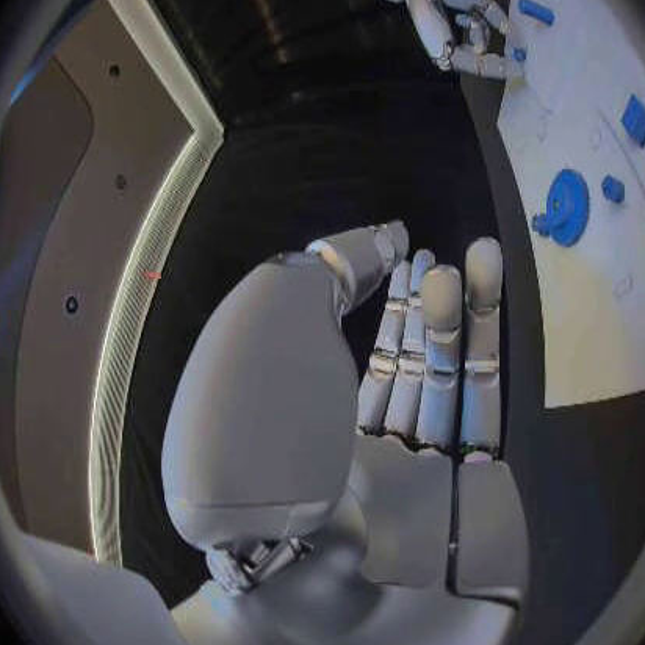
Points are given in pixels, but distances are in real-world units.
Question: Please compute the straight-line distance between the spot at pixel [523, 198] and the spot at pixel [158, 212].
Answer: 62.5 in

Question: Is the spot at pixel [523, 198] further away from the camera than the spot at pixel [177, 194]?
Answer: Nope

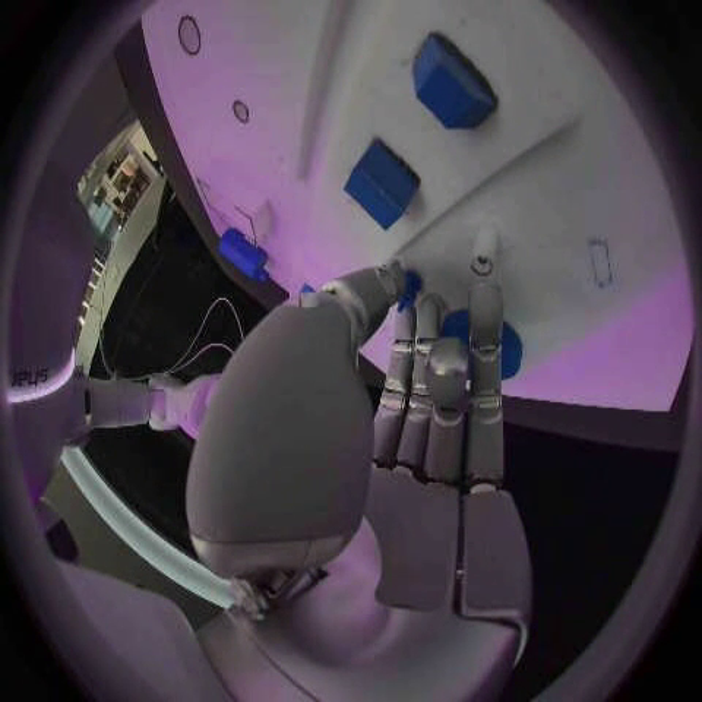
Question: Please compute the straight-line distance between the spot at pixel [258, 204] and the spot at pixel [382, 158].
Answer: 5.1 in

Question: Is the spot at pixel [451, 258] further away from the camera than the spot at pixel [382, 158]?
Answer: Yep

